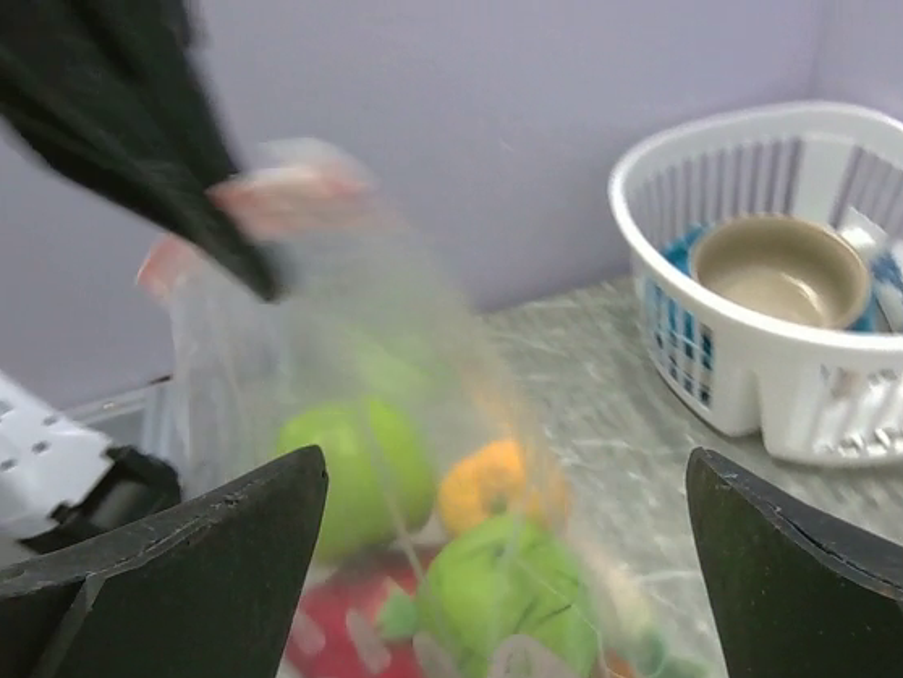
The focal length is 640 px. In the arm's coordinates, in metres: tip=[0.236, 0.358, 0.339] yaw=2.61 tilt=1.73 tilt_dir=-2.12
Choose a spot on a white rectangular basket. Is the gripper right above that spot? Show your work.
White rectangular basket: at (830, 397)
Where the gripper would land: below the image
Gap right in the image ~ 0.211 m
Gap up in the image ~ 0.252 m
Image right, in the arm's axes = (cos(yaw), sin(yaw)) = (cos(2.61), sin(2.61)) = (-0.862, 0.507)
Image up, in the arm's axes = (-sin(yaw), cos(yaw)) = (-0.507, -0.862)
Move = gap right * image right + gap up * image up = 0.211 * (-0.862, 0.507) + 0.252 * (-0.507, -0.862) = (-0.310, -0.110) m
Goal = tip + move = (0.236, 0.358) + (-0.310, -0.110) = (-0.074, 0.248) m
Distance to move = sqrt((-0.310)**2 + (-0.110)**2) = 0.329 m
Lined up (within 0.02 m)? 0.329 >= 0.02, so no
